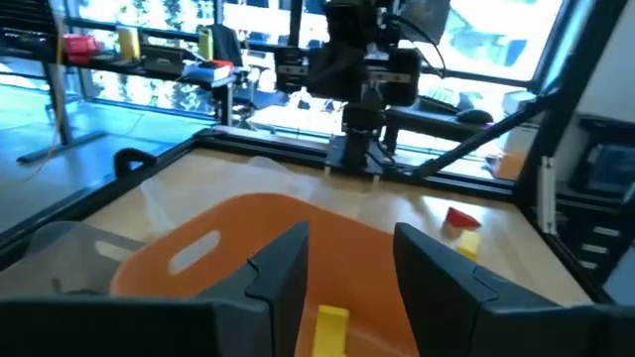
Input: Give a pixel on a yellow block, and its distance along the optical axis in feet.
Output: (x=330, y=322), 1.0 feet
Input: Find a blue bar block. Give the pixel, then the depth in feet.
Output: The camera can't see the blue bar block from here.
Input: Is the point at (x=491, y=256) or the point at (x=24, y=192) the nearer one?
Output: the point at (x=491, y=256)
